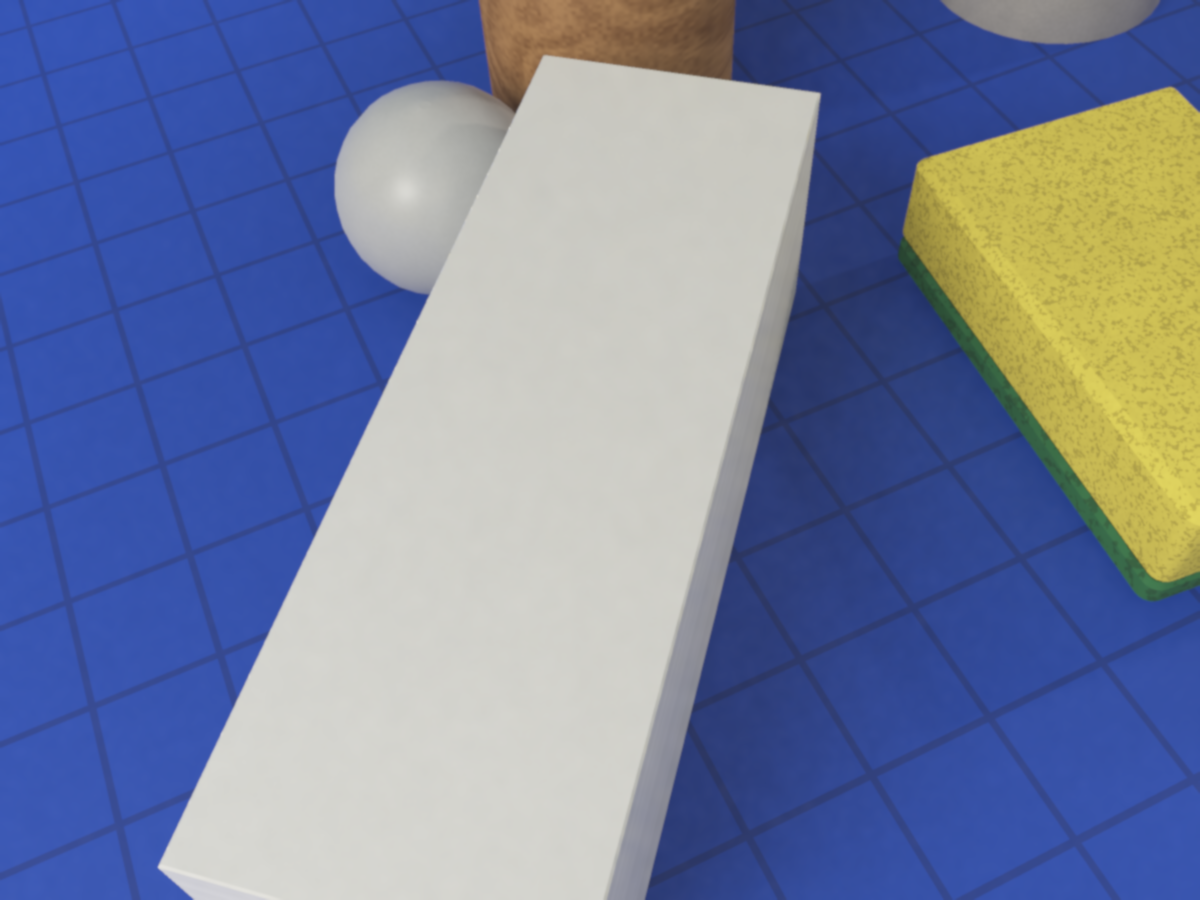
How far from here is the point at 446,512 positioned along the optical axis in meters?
0.17

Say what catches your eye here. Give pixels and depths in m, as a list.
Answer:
- sponge (1084, 311): 0.214 m

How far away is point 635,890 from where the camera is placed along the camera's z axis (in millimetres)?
168

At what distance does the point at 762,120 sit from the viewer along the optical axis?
21.1 centimetres

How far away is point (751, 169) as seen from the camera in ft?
0.67

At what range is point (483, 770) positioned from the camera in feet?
0.48

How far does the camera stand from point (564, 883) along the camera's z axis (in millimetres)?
137

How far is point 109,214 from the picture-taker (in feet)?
0.92

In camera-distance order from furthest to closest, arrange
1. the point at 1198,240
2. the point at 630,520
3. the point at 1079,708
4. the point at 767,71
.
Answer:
the point at 767,71, the point at 1198,240, the point at 1079,708, the point at 630,520

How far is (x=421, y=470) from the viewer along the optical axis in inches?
6.74

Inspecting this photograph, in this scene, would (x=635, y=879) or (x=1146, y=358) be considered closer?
(x=635, y=879)

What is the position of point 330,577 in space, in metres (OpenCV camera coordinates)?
(-0.036, 0.017, 0.162)

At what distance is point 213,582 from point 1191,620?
0.17 metres

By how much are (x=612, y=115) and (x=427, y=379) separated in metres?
0.06

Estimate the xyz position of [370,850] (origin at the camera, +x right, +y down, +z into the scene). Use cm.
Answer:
(-2.6, 4.6, 14.0)

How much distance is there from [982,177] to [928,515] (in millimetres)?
67

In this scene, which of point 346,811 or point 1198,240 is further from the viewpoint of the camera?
point 1198,240

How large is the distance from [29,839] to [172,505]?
0.06 meters
